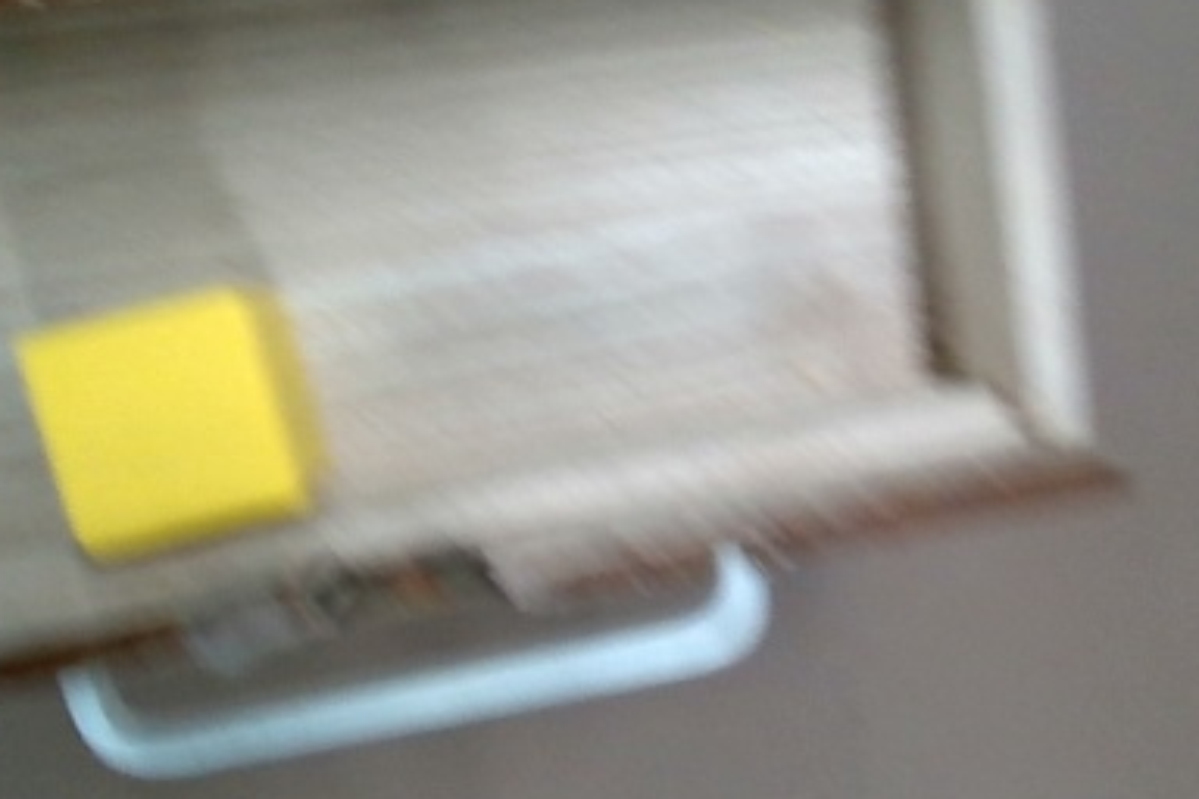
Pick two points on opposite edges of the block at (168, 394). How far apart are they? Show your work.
Actual size ≈ 5.5 cm
Endpoints: (143, 300), (207, 539)
Size in the image = sqrt((207 - 143)^2 + (539 - 300)^2) = 247 px
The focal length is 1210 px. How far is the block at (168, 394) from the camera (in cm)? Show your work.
Distance = focal length * actual size / size in the image = 1210 * 5.5 / 247 = 26.9 cm
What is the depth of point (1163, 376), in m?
0.48
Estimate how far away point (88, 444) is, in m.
0.27
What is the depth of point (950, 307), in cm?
32.9
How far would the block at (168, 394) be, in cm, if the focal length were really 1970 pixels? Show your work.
Distance = focal length * actual size / size in the image = 1970 * 5.5 / 247 = 43.9 cm
